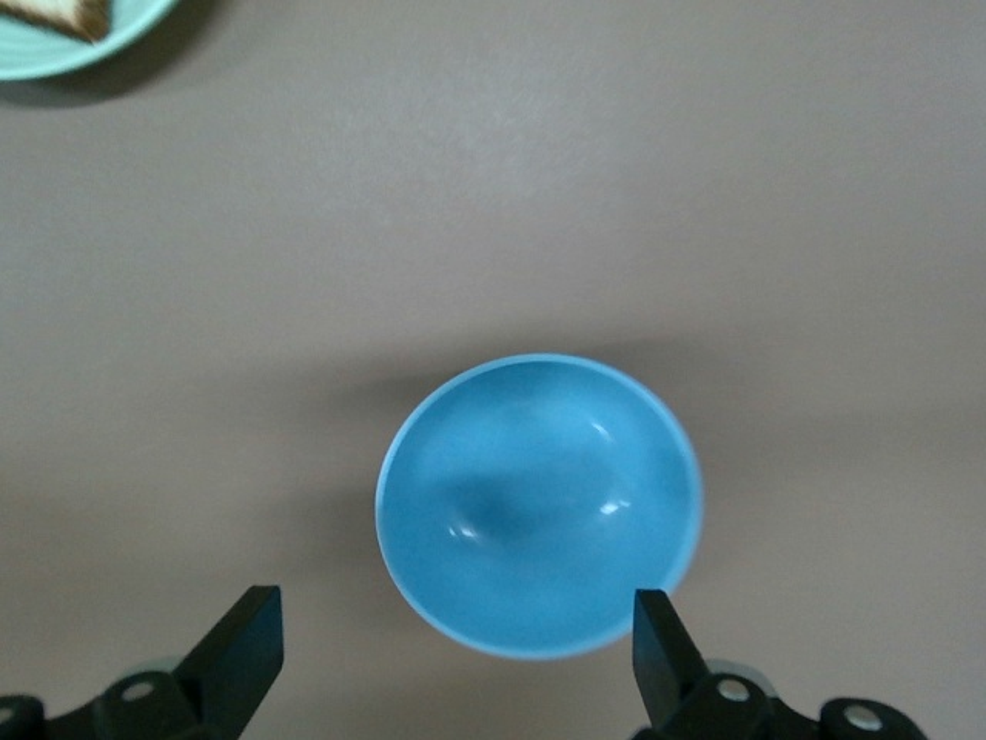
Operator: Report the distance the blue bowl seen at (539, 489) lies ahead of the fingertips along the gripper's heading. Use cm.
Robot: About 12.4 cm.
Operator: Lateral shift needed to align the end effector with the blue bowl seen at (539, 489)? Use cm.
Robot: 3.0 cm right.
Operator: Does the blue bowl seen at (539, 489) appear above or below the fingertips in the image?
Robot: Above.
